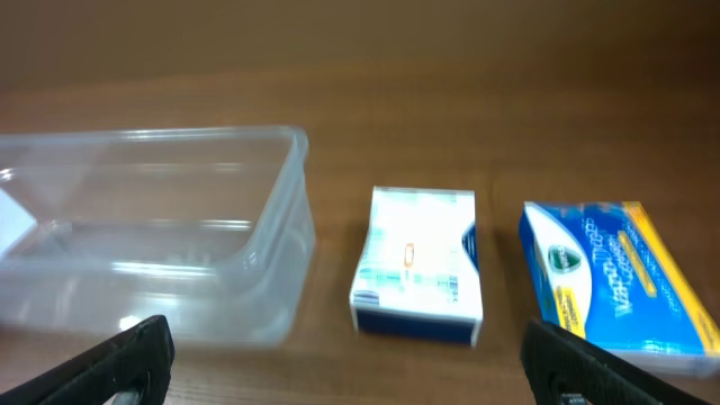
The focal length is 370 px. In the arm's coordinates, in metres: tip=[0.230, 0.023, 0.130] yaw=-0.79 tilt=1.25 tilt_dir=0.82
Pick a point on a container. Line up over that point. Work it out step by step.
Container: pixel (155, 218)
Spot straight below the gripper: below the image
Error right in the image ≈ -0.212 m
Error up in the image ≈ 0.196 m
Image right, in the arm's axes = (cos(yaw), sin(yaw)) = (cos(-0.79), sin(-0.79)) = (0.704, -0.710)
Image up, in the arm's axes = (-sin(yaw), cos(yaw)) = (0.710, 0.704)
Move = error right * image right + error up * image up = -0.212 * (0.704, -0.710) + 0.196 * (0.710, 0.704) = (-0.010, 0.289) m
Target = tip + move = (0.230, 0.023) + (-0.010, 0.289) = (0.220, 0.312) m
Length of the move = sqrt((-0.010)^2 + 0.289^2) = 0.289 m
Already lined up (within 0.02 m)? 0.289 >= 0.02, so no
